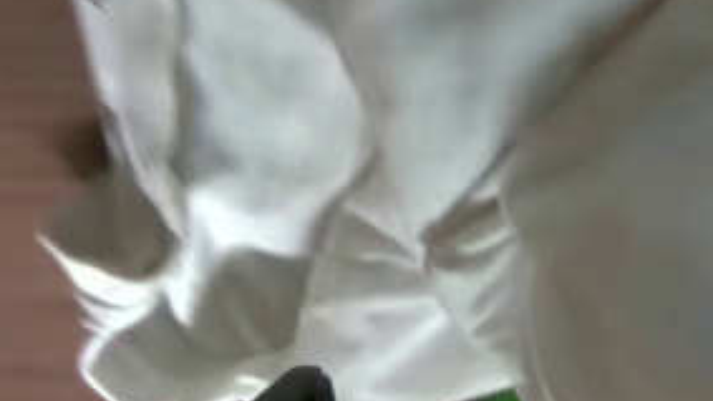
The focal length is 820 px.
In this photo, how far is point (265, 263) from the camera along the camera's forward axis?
176 mm

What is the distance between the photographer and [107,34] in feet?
0.454

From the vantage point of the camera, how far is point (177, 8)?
0.133 meters

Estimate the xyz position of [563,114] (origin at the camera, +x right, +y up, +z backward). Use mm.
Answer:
(33, 13, -126)

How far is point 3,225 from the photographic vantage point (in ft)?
0.655

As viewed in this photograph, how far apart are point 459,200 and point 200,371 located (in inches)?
3.11

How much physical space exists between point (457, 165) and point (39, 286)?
12.5 cm

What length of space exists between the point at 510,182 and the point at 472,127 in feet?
0.036

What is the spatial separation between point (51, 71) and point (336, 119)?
0.054 metres

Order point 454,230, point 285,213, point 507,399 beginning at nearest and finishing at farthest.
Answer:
point 454,230 → point 285,213 → point 507,399

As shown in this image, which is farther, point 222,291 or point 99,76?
point 222,291

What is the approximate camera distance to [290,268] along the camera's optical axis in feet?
0.579

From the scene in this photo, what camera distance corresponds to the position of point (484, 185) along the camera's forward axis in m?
0.137

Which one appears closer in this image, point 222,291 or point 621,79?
point 621,79

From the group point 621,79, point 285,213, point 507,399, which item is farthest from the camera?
point 507,399

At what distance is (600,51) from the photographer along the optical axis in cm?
12.0

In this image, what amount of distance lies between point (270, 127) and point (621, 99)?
62 millimetres

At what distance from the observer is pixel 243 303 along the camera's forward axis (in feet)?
0.601

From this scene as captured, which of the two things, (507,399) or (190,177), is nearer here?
(190,177)

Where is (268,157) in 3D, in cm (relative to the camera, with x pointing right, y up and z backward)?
(-1.5, 0.8, -15.4)

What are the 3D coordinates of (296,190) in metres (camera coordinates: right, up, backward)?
(-0.010, 0.002, -0.160)

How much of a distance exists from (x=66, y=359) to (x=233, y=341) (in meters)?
0.079

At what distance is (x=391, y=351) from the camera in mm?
168
